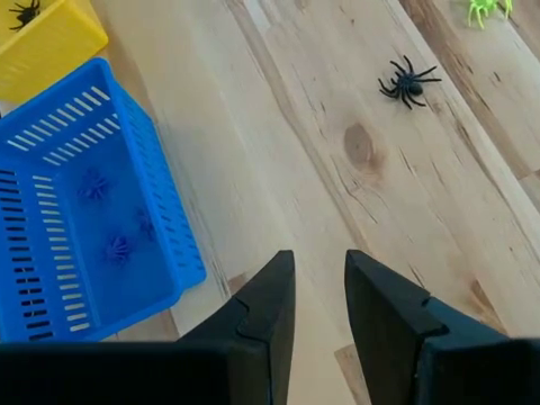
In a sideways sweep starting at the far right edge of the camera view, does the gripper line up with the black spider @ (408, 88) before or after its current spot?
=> Before
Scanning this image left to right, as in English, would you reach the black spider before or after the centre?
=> After
